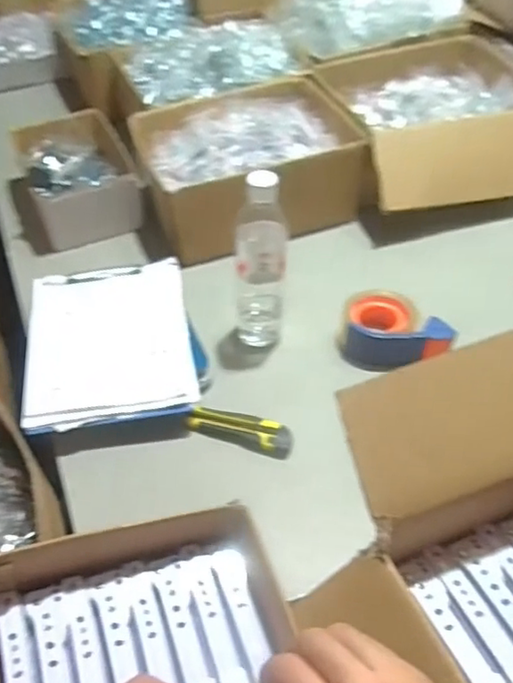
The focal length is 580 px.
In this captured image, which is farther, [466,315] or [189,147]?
[189,147]

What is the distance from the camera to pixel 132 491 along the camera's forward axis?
2.329 ft

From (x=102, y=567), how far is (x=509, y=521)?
1.289 ft

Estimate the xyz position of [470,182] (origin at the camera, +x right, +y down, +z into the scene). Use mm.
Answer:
(337, -229, 1065)

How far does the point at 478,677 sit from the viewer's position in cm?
44.6

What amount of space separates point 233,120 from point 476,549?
0.844 m

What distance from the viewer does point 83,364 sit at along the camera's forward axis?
0.790 meters

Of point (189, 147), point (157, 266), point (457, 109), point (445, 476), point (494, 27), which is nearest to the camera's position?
point (445, 476)

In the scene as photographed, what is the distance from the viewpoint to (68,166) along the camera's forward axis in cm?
107.0

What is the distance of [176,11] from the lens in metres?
1.386

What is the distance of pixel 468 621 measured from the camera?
1.577 feet

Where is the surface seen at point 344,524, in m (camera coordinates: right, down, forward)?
(0.097, 0.205, 0.626)

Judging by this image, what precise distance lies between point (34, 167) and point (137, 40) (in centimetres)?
43.6

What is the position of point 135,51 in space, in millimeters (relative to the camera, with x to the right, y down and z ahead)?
(-237, -518, 1276)

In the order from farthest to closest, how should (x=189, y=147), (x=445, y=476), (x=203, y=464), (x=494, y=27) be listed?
1. (x=494, y=27)
2. (x=189, y=147)
3. (x=203, y=464)
4. (x=445, y=476)

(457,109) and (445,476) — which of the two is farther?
(457,109)

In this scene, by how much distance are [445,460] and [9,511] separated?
0.517 metres

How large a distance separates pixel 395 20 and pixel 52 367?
93.4 centimetres

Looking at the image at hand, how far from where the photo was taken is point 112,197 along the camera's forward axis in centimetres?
104.2

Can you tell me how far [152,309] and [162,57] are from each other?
556 millimetres

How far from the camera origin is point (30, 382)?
0.760 m

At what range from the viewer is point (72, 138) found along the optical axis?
1.197 m

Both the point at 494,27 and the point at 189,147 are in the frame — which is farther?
the point at 494,27
